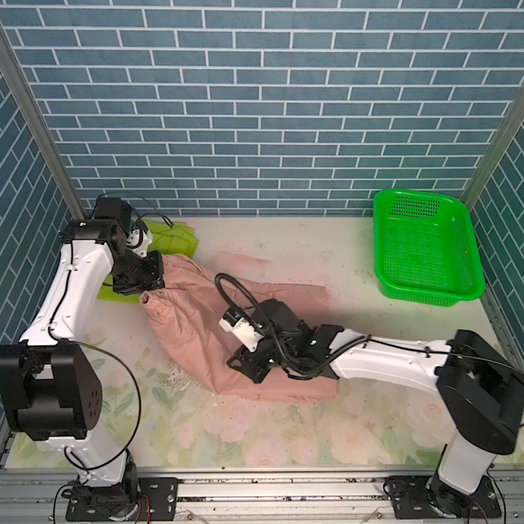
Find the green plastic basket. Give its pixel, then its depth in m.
(426, 244), 1.182 m
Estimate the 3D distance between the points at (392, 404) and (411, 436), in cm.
7.1
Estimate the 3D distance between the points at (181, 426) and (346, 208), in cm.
80.8
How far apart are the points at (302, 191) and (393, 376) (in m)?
0.756
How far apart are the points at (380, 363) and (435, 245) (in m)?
0.734
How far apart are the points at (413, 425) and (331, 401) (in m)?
0.177
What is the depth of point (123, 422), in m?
0.853
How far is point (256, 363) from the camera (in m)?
0.761
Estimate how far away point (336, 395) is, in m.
0.871
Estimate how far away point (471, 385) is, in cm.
46.9
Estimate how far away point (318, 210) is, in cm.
127.7
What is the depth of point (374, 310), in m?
1.037
